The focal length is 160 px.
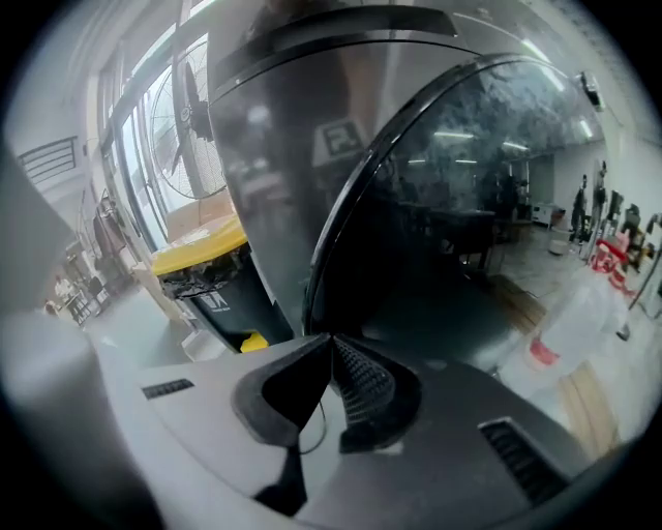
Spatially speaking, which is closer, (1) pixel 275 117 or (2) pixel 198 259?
(1) pixel 275 117

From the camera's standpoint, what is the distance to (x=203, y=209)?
0.842 metres

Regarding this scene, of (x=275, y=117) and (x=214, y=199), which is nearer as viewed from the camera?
(x=275, y=117)

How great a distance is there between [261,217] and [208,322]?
0.605m

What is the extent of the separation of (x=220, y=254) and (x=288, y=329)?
0.461 metres

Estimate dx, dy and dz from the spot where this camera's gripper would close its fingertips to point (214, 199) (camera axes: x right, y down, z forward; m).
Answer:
(-0.794, -0.444, 0.755)

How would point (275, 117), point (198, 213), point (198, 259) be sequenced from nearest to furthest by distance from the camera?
1. point (275, 117)
2. point (198, 259)
3. point (198, 213)

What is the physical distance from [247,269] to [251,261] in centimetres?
2.8

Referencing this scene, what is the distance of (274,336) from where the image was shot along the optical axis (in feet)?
1.968

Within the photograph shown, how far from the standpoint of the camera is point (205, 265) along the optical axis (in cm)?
33.5

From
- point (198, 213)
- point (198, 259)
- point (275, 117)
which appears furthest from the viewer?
point (198, 213)

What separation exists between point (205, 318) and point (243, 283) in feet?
0.837

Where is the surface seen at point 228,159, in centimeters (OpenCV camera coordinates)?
(-9.3, -8.5, 10.8)

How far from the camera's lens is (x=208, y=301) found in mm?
430

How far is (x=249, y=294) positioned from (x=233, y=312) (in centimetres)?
11.0

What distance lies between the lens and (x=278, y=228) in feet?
0.447

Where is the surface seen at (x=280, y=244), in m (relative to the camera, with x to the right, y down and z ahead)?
(-0.051, -0.012, 0.145)

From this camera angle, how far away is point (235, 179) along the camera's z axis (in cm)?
11.7

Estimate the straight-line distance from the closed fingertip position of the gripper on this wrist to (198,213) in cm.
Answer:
120.4

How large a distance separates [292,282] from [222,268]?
316mm

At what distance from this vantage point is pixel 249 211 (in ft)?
0.431

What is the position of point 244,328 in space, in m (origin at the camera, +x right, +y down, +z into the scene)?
(-0.364, 0.287, 0.552)

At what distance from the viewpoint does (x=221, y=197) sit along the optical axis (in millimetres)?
885

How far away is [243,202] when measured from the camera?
128mm

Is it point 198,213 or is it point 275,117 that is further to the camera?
point 198,213
